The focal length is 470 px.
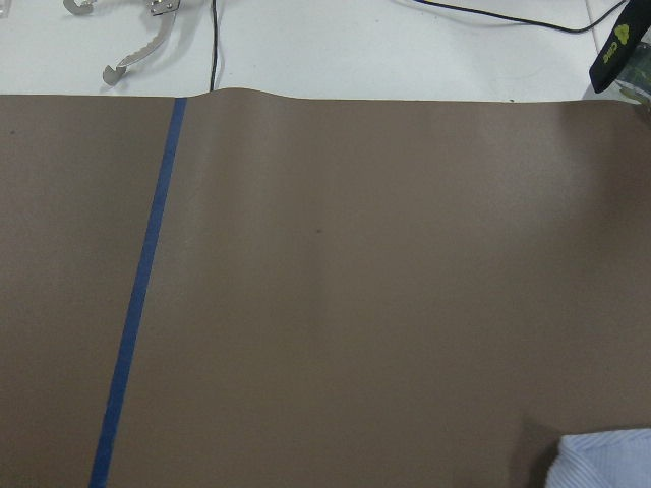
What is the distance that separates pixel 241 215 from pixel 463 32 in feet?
1.222

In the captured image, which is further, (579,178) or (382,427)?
(579,178)

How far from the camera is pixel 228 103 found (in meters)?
0.379

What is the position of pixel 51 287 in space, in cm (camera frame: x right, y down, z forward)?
(-18.9, 2.8, 32.4)

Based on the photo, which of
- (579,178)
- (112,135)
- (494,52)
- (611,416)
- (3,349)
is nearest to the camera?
(611,416)

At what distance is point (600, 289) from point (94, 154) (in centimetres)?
37.8

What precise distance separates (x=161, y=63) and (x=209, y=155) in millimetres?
247

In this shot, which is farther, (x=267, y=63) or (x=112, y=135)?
(x=267, y=63)

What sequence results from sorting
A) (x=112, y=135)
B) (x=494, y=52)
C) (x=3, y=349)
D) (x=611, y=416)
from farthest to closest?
(x=494, y=52) → (x=112, y=135) → (x=3, y=349) → (x=611, y=416)

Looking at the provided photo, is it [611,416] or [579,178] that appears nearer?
[611,416]

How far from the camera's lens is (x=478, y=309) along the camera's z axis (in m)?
0.308

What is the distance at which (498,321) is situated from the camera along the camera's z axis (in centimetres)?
30.4

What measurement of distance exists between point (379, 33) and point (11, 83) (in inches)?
16.62

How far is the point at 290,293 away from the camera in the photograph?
0.317 meters

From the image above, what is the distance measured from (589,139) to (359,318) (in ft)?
0.730

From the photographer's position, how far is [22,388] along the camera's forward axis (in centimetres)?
29.8

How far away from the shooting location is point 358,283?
12.53 inches

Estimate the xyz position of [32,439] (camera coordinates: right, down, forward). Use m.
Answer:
(-0.178, 0.117, 0.285)

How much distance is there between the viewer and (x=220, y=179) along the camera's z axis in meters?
0.354

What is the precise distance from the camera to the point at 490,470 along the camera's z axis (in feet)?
0.886

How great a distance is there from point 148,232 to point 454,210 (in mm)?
219

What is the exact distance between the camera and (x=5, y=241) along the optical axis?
13.37 inches

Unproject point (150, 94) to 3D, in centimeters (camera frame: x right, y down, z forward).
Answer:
(-19.5, -16.9, 52.3)
